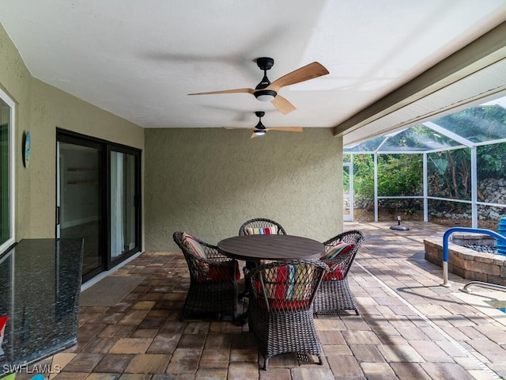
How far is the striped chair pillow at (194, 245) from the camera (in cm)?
312.3
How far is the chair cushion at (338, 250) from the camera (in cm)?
302.7
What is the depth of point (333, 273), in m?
3.027
